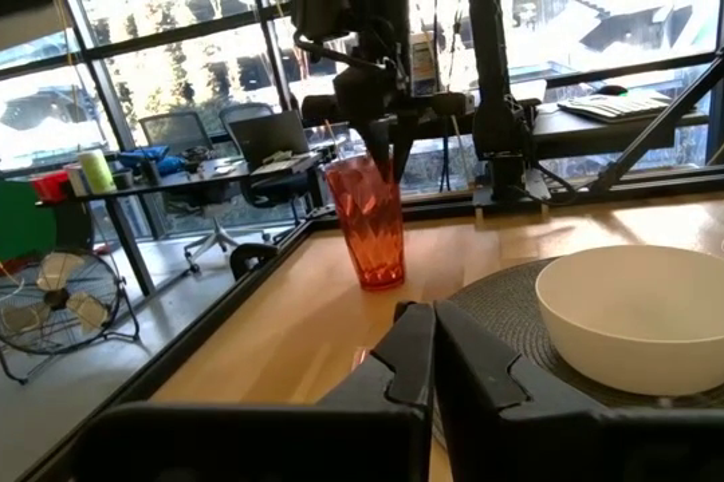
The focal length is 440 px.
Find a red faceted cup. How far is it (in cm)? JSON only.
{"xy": [368, 229], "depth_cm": 51.2}
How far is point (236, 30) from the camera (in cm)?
315.8
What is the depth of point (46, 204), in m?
2.29
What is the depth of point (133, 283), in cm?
296.6
